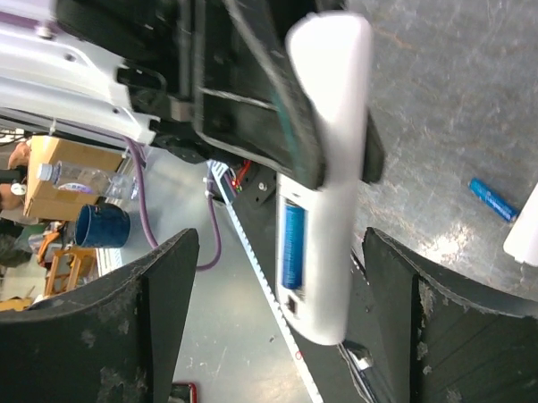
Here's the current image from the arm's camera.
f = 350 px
Question: What's the approach distance from the fingertips to the small white cover at (536,221) (centimetres)? Answer in JSON.
Answer: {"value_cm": 5.9}

Question: How far would my fingertips travel in a straight line to get to the blue battery at (293,246) (centimetres)? Answer in JSON.
Answer: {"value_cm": 1.2}

Question: what's the side-to-side gap from the fingers to the small white cover at (536,221)
I need it in centimetres. Answer in JSON. Use signs: + is right.
Answer: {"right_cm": 18.5}

